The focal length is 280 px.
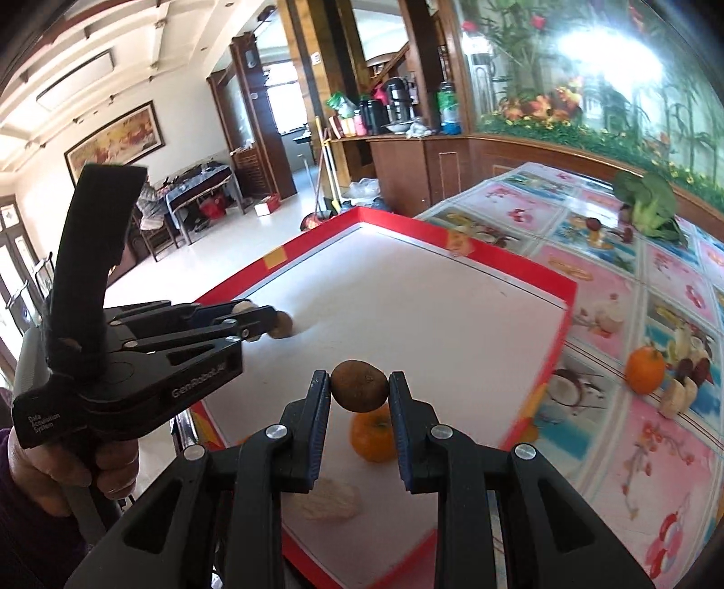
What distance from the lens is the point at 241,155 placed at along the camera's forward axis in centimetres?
342.8

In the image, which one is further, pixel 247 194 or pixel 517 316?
pixel 247 194

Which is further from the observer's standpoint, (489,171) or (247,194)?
(247,194)

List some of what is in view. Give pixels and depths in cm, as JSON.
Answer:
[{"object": "pale chunk", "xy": [333, 499], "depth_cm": 10.0}, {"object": "brown kiwi", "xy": [360, 385], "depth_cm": 11.5}]

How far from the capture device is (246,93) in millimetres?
2475

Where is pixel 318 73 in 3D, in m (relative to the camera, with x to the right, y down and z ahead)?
(-0.288, -1.663, 1.463)

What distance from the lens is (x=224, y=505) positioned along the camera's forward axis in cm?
6.1

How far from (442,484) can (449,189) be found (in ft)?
5.12

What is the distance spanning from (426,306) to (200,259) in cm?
276.4

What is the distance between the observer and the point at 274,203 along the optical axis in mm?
3061

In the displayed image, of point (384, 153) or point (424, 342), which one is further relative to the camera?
point (384, 153)

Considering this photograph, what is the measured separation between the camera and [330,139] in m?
1.72

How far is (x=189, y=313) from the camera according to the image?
0.16m

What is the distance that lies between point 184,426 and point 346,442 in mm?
128

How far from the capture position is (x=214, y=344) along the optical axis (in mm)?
121

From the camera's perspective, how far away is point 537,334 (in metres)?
0.18

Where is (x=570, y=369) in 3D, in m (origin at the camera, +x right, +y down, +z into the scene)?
(0.147, 0.044, 0.150)

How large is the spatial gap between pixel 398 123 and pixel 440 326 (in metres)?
1.54
